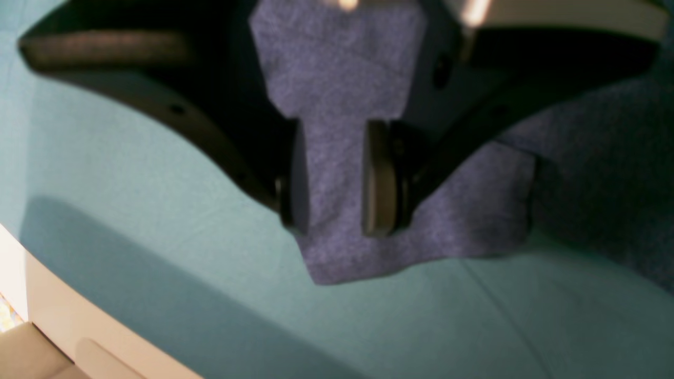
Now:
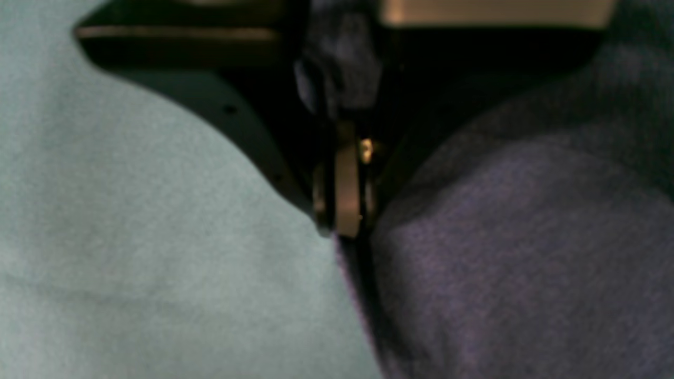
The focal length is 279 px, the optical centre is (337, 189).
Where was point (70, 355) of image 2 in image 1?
[146, 121]
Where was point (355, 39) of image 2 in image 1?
out of view
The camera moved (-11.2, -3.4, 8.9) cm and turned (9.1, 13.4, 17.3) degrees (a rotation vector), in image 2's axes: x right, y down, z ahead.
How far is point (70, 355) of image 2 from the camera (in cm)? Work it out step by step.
In image 1: (146, 121)
Lens distortion: small
Corrected for the turn = (146, 121) rotated by (-9.1, -13.4, -17.3) degrees = (25, 239)
Shift in y = 239 − 355 = -116 px
Pixels from centre = 239 − 189 = 50 px
Depth = (focal length × move down − pixels from centre × move ahead) ÷ shift = (279 × (-3.4) − 50 × 8.9) ÷ (-116) = (-948.6 − 445) ÷ (-116) = -1393.6 ÷ (-116) = 12.0 cm
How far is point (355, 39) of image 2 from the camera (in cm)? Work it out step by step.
In image 1: out of view, so can't triangulate
Depth by eye ≈ 10.3 cm
